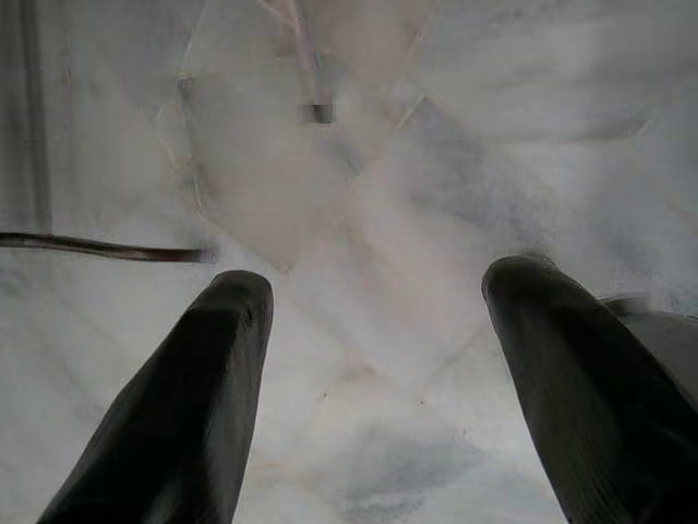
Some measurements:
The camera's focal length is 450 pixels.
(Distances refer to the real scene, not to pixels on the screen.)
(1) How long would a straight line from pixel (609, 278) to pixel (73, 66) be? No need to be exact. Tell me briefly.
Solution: 92 cm
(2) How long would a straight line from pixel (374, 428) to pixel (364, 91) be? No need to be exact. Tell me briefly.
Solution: 49 cm
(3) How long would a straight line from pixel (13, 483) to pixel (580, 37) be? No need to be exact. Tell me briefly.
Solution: 125 cm
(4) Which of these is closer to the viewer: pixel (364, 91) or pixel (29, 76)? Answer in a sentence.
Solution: Pixel (364, 91) is closer.
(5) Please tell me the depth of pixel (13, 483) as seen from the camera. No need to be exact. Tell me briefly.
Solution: Somewhere near 88 cm.
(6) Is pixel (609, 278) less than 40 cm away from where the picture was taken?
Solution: No
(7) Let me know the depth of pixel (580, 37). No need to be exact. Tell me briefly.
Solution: Looks like 54 cm.
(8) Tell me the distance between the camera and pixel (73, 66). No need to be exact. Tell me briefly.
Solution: 77 cm.
